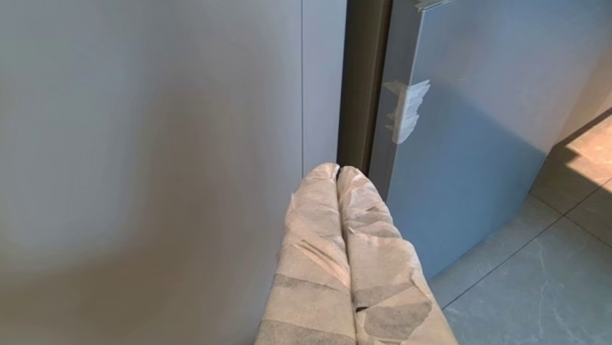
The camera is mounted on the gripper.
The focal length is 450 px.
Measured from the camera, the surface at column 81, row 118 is 420 mm away.
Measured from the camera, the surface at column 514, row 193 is 1124 mm away.
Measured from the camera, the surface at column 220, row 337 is 815 mm away.
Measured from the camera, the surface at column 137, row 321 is 643 mm away.
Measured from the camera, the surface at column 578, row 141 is 1546 mm away.
